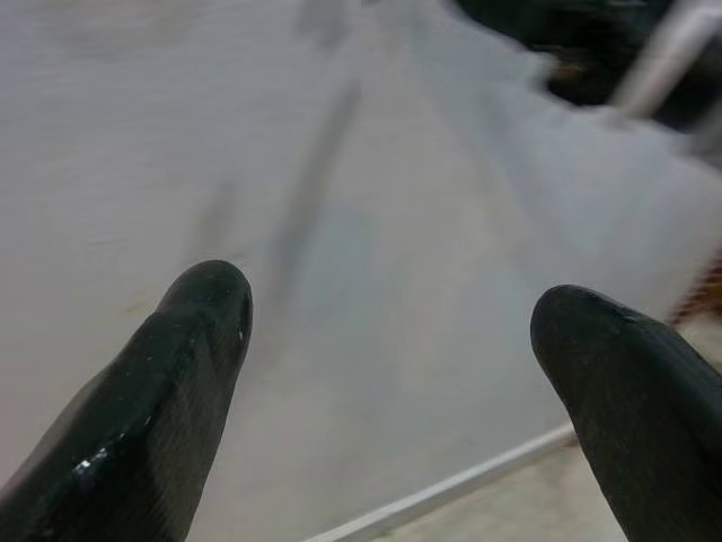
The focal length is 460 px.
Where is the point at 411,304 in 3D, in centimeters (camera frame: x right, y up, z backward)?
(4.6, -2.8, -45.0)

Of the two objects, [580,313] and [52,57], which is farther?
[52,57]

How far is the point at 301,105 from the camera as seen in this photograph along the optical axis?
10.72 inches

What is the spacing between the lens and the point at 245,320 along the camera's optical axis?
0.096 m

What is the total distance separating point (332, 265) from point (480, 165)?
14.4 cm

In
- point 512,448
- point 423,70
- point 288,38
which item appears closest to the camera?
point 288,38

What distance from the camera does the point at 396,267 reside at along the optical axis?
0.403m

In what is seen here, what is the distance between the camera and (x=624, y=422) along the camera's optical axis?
0.071 m

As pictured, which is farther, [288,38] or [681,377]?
[288,38]

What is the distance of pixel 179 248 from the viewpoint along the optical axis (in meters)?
0.298

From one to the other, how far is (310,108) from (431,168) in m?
0.112

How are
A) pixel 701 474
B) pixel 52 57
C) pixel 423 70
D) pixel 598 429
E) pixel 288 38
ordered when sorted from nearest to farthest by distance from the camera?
pixel 701 474 → pixel 598 429 → pixel 52 57 → pixel 288 38 → pixel 423 70

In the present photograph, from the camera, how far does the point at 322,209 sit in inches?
12.94

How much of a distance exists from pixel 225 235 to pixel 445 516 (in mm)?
820

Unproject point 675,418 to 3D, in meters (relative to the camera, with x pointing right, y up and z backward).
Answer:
(0.042, -0.019, -0.062)

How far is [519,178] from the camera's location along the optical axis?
399mm

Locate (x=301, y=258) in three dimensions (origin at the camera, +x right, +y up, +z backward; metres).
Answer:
(-0.048, 0.013, -0.348)

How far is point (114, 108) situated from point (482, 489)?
38.36 inches

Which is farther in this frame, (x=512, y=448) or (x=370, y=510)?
(x=512, y=448)

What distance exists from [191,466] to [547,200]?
433 mm

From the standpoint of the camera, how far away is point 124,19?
0.207 m

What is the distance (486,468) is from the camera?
2.994 feet

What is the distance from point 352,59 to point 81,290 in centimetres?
22.0
